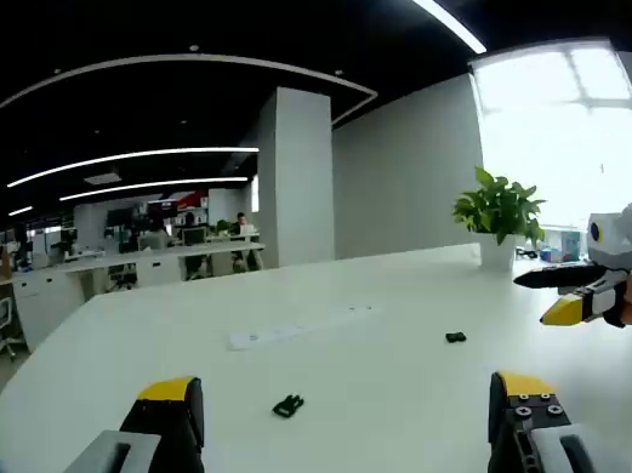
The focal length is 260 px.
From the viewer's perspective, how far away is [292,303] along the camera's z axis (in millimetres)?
500

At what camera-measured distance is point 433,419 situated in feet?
0.51

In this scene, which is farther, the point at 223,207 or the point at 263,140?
the point at 223,207

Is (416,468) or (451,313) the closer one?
(416,468)

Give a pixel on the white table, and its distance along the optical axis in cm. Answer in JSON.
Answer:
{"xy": [364, 440], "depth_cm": 14.6}

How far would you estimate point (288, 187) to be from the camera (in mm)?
2450

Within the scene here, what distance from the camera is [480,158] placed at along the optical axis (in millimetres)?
1872

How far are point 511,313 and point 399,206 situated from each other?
252.4cm

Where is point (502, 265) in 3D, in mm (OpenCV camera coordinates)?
(600, 80, 665)

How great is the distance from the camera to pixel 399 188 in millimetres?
2732

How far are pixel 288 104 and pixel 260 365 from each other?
2.75m

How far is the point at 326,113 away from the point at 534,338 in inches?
115.62

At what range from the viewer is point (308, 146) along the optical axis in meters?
2.59

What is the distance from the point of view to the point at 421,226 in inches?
98.39

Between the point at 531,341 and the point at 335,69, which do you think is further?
the point at 335,69

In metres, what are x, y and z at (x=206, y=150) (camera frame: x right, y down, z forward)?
(-2.077, -1.637, 4.366)

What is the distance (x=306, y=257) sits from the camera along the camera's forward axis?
8.135ft

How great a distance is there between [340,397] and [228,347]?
0.595ft
